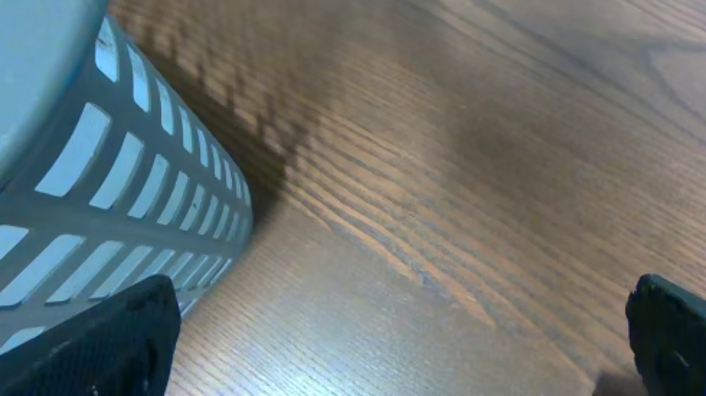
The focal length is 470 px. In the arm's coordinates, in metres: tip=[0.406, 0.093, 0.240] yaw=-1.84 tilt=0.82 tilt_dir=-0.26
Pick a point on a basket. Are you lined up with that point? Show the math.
Basket: pixel (20, 94)
Where the gripper would land if it went straight down: (397, 310)
Gap right in the image ≈ -0.081 m
Gap up in the image ≈ 0.041 m
Image right, in the arm's axes = (cos(yaw), sin(yaw)) = (cos(-1.84), sin(-1.84)) = (-0.266, -0.964)
Image up, in the arm's axes = (-sin(yaw), cos(yaw)) = (0.964, -0.266)
Move = gap right × image right + gap up × image up = -0.081 × (-0.266, -0.964) + 0.041 × (0.964, -0.266) = (0.061, 0.067) m
Target = tip + move = (0.406, 0.093) + (0.061, 0.067) = (0.467, 0.160) m
Length of the move = √(0.061² + 0.067²) = 0.091 m
Lined up (within 0.02 m)? 0.091 ≥ 0.02, so no
